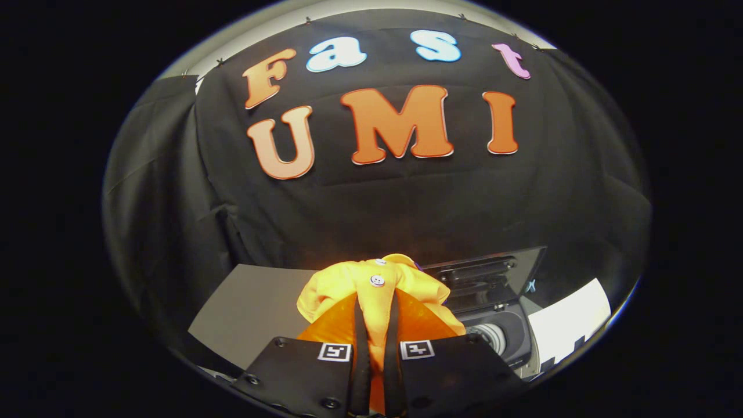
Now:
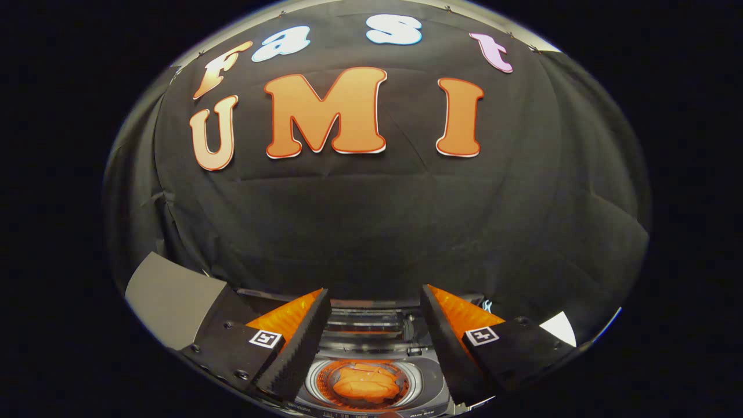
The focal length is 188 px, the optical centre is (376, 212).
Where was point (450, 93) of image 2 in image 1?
[492, 103]
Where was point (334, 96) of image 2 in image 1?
[409, 110]
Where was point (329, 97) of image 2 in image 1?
[405, 111]
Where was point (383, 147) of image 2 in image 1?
[451, 151]
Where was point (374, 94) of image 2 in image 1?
[440, 108]
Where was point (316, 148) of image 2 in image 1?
[398, 155]
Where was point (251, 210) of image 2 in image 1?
[333, 212]
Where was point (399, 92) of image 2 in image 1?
[456, 105]
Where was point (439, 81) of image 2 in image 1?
[483, 94]
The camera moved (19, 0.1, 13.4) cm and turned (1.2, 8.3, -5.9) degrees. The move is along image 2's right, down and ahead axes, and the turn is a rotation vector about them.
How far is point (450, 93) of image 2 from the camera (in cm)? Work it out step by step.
In image 1: (492, 103)
Lens distortion: too large to triangulate
Depth by eye: about 45.8 cm
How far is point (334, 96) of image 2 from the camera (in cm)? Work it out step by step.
In image 1: (409, 110)
Lens distortion: too large to triangulate
Depth by eye: about 44.1 cm
